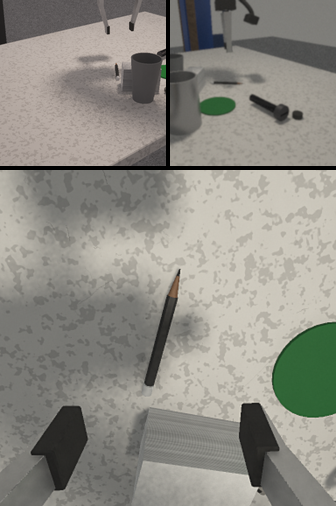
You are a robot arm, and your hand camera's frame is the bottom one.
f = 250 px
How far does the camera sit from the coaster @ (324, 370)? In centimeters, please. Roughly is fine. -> 21 cm.
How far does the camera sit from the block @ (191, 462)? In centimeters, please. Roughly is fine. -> 18 cm.
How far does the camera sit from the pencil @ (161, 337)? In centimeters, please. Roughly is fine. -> 20 cm.
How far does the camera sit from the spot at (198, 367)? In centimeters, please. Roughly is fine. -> 22 cm.
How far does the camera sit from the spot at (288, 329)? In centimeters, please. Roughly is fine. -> 20 cm.
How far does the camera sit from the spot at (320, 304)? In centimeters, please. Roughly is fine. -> 20 cm.
